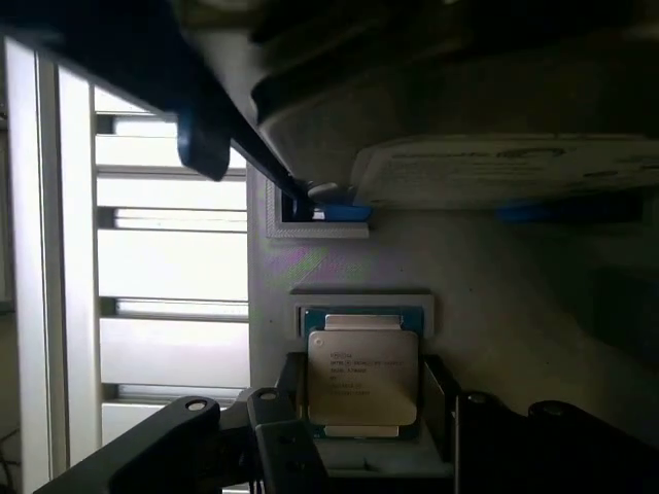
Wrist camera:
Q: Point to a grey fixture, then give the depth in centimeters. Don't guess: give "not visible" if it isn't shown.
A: (494, 289), 16.7 centimeters
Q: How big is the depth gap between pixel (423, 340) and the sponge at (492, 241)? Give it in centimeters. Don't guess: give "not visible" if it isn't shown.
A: not visible
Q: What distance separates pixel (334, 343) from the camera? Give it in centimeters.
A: About 14.3 centimeters.
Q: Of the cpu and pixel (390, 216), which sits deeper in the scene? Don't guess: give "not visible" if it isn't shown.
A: Pixel (390, 216).
